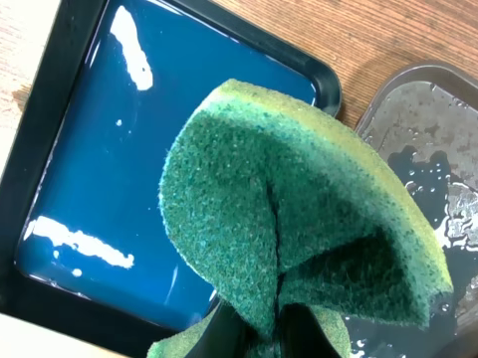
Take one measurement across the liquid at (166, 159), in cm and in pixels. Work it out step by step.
Actual span ≈ 25.1 cm
Edge pixels: (108, 304), (219, 31)
Span in pixels = √((219 - 108)² + (304 - 31)²) = 295 px
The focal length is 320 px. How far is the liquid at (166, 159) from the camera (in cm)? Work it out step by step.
Distance from the camera = focal length × actual span / span in pixels = 320 × 25.1 / 295 = 27.2 cm
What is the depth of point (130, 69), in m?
0.243
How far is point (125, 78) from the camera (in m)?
0.244
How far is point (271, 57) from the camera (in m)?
0.245
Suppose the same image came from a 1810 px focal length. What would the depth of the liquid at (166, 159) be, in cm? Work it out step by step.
Distance from the camera = focal length × actual span / span in pixels = 1810 × 25.1 / 295 = 154.0 cm
